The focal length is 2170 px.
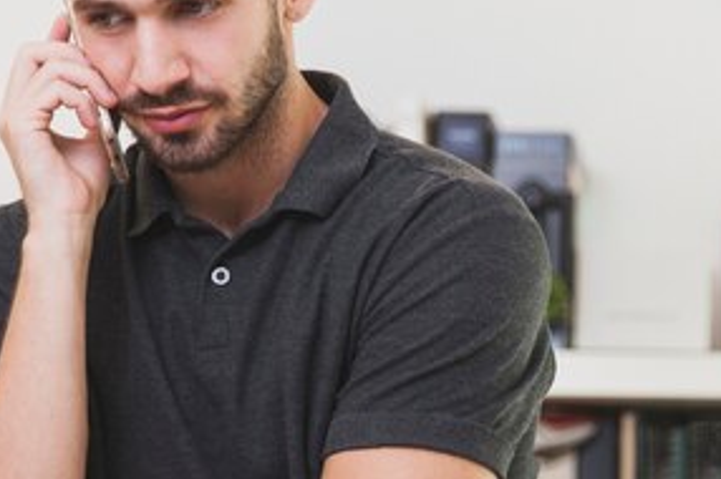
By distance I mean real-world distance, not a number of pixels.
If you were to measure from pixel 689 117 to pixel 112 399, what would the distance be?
211 centimetres

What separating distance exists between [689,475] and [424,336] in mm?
1770

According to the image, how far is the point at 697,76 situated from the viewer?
3.67m

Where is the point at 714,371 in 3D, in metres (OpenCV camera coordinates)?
(0.53, 0.20, 3.25)

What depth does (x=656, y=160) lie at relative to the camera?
3665 mm

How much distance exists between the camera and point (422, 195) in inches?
66.9

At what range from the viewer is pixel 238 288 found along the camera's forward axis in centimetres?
170

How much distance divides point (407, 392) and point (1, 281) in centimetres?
41

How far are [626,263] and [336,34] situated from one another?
25.2 inches

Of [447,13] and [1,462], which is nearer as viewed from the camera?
[1,462]

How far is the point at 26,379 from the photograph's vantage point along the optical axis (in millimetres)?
1676

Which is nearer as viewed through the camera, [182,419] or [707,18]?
[182,419]

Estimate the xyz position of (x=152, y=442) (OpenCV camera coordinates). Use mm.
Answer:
(-162, 158, 1697)

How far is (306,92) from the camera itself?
5.93 ft

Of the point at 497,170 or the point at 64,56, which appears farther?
the point at 497,170

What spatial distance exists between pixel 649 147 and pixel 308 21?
0.63 m

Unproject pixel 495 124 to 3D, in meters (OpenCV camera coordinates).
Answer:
(0.23, -0.19, 3.65)

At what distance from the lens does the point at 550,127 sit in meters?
3.70

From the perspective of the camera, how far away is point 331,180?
1.71 metres

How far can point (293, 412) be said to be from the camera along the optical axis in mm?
1648

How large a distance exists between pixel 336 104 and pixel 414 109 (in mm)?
1648
